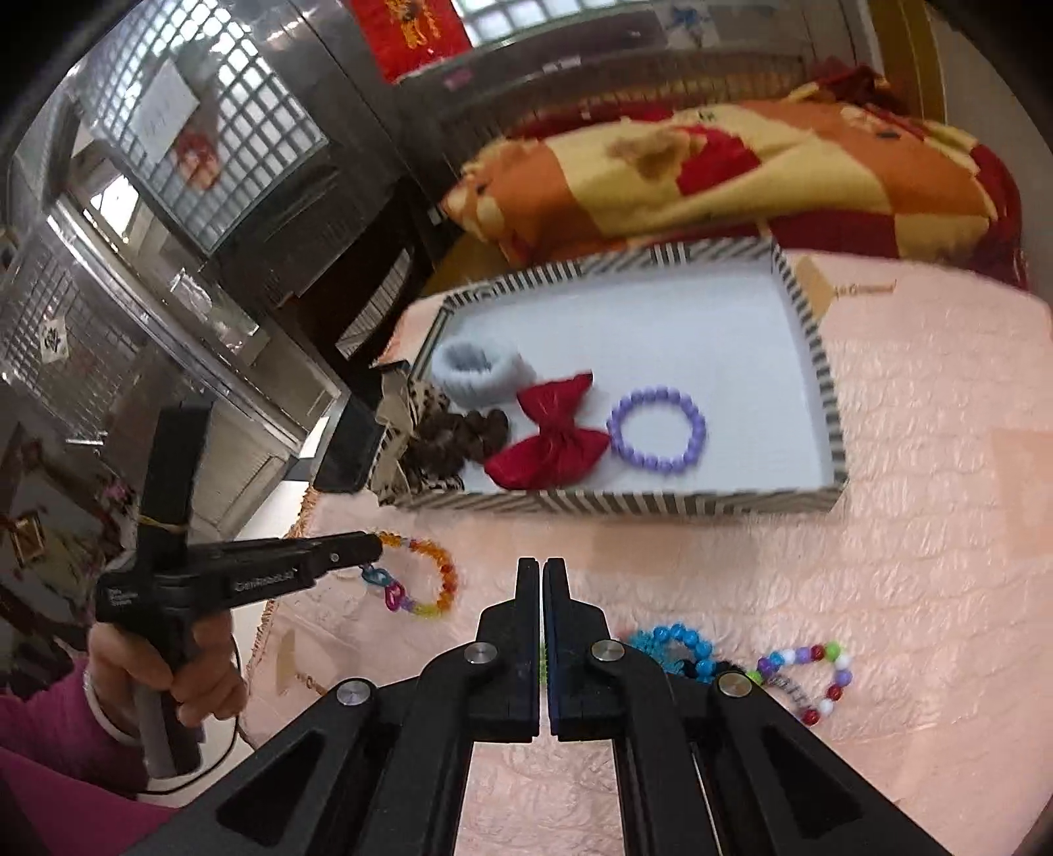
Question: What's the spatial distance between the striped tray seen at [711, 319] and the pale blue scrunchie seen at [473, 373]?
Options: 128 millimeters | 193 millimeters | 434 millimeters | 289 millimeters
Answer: 193 millimeters

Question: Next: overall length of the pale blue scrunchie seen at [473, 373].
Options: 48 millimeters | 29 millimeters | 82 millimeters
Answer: 82 millimeters

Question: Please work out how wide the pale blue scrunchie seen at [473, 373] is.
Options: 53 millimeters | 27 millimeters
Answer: 53 millimeters

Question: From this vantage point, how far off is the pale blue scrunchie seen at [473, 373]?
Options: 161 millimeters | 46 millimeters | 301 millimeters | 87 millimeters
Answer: 301 millimeters

